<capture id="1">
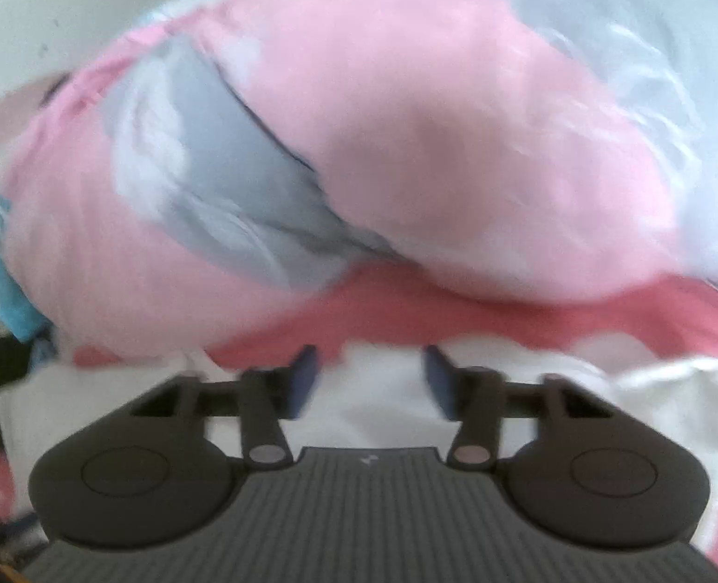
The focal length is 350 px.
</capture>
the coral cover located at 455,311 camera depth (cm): 24
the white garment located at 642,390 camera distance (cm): 15
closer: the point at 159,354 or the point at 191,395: point at 191,395
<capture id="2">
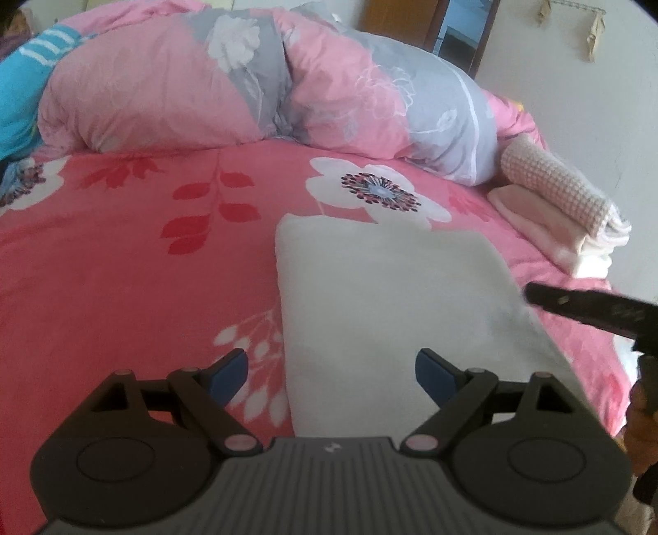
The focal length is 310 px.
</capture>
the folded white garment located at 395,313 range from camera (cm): 21
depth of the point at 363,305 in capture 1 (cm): 26
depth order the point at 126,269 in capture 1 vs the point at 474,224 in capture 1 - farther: point at 126,269 in capture 1
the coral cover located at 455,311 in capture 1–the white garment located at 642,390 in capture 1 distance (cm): 14
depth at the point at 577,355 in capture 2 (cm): 27
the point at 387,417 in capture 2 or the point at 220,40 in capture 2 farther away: point at 220,40 in capture 2
